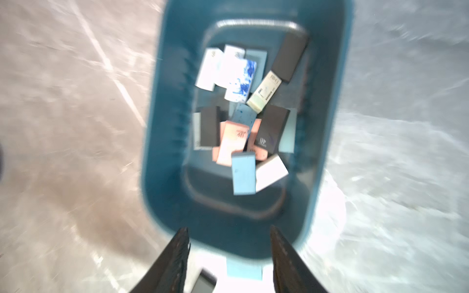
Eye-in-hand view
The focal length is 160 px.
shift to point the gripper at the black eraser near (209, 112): 2.5 cm left, 3.3 cm up
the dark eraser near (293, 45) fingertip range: 18.4 cm
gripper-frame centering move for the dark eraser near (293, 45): 6.8 cm right, 9.7 cm up
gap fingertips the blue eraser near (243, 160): 7.9 cm
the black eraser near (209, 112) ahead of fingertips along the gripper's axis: 12.2 cm
